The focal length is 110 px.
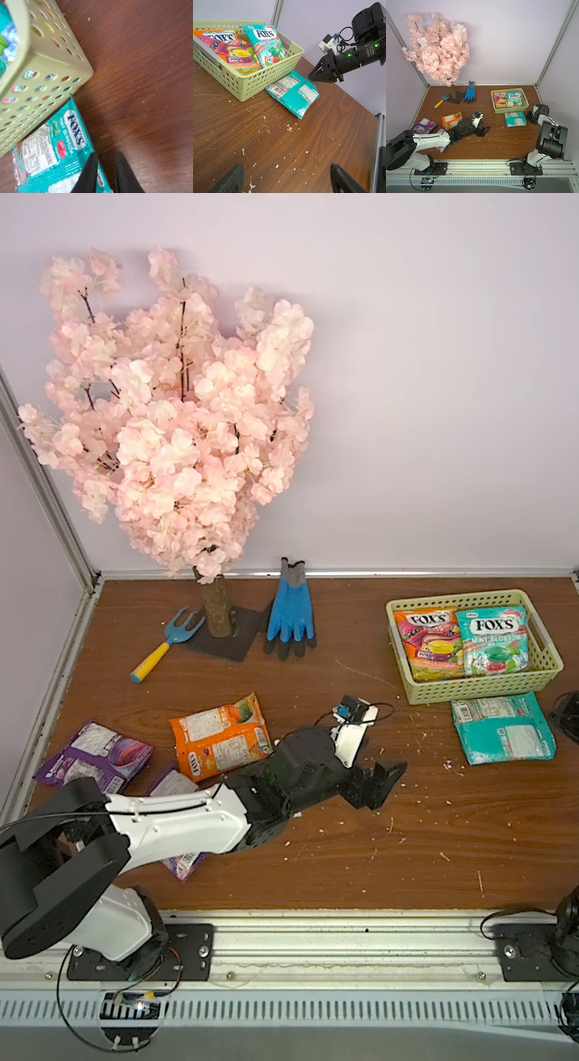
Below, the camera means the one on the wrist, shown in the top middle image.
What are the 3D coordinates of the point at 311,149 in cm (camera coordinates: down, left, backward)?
(12.1, -5.4, -26.0)

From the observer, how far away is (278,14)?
2.142ft

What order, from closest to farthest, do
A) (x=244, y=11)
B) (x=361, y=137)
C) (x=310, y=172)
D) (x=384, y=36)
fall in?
(x=310, y=172) → (x=384, y=36) → (x=361, y=137) → (x=244, y=11)

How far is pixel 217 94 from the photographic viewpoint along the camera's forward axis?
10.19 inches

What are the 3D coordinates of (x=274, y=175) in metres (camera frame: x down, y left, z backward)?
(0.141, 0.028, -0.194)

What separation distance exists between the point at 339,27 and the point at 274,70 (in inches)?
15.36

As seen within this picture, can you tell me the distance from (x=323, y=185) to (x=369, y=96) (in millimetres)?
457

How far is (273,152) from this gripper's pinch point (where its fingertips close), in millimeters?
144

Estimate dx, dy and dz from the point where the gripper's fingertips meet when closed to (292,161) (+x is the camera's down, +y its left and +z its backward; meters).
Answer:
(0.073, -0.010, -0.133)

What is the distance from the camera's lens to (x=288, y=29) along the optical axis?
0.653 metres

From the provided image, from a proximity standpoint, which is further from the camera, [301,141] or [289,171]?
[301,141]

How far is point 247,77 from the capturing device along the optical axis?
22.0 centimetres

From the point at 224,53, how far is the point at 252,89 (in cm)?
11.4

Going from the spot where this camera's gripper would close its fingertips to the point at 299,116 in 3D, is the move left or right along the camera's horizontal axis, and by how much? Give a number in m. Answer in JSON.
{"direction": "right", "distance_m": 0.029}

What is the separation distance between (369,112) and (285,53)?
0.448m

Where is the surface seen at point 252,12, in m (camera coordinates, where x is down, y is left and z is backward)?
(-0.386, 0.185, -0.564)

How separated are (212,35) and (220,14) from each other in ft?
0.783

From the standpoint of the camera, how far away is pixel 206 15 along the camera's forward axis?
429mm

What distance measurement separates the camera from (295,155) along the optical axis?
0.771 ft

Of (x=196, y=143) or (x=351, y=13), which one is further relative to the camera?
(x=351, y=13)

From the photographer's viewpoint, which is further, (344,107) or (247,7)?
(247,7)

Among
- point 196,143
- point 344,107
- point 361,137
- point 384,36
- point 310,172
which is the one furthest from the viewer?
point 344,107

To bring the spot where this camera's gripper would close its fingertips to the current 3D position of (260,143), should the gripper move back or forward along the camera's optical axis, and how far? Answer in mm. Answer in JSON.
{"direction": "forward", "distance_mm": 132}

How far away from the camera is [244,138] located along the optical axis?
21.7 cm

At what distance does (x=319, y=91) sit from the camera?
17.61 inches

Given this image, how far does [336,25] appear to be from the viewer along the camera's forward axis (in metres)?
0.512

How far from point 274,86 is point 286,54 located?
0.200 m
